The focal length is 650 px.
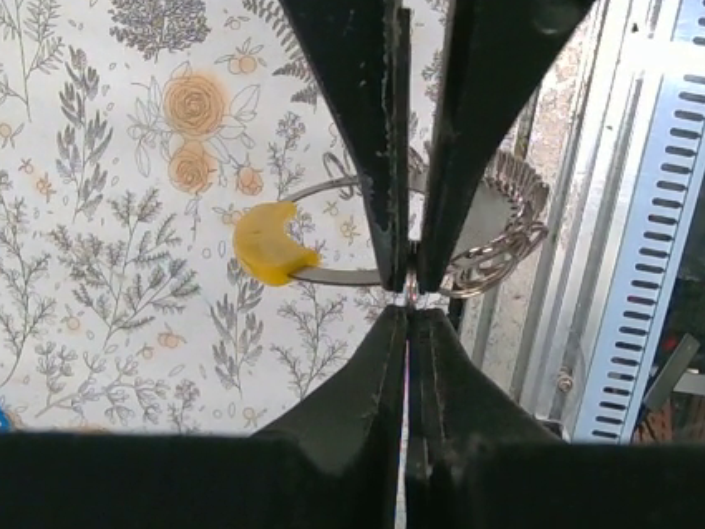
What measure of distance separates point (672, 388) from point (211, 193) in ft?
1.091

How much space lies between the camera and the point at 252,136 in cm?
41.2

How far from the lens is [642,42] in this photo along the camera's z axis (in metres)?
0.362

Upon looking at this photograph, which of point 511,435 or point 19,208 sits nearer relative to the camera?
point 511,435

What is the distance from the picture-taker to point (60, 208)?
444 millimetres

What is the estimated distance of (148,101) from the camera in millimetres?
416

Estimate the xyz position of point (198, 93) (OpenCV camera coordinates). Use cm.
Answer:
(-9.6, -10.7, 41.0)

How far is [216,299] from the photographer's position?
446 millimetres

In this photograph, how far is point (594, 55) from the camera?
368 mm

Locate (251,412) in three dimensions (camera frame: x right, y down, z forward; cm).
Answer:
(-7.0, 10.3, 46.6)

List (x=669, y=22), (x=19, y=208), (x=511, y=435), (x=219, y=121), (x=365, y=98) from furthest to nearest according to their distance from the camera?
1. (x=19, y=208)
2. (x=219, y=121)
3. (x=669, y=22)
4. (x=365, y=98)
5. (x=511, y=435)

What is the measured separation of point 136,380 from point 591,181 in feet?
1.105

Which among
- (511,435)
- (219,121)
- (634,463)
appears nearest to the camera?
(634,463)

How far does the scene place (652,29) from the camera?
1.178 ft

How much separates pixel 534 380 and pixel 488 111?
0.361 meters

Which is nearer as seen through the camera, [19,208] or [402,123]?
[402,123]

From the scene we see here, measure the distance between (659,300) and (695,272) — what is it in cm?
2.9

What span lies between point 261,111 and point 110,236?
0.134 meters

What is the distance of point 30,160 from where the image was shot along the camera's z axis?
1.438 ft

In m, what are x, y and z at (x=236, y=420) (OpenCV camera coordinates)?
(-0.080, 0.109, 0.469)

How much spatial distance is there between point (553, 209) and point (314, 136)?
0.517ft

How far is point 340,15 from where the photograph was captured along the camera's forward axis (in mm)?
86

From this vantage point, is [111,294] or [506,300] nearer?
[506,300]
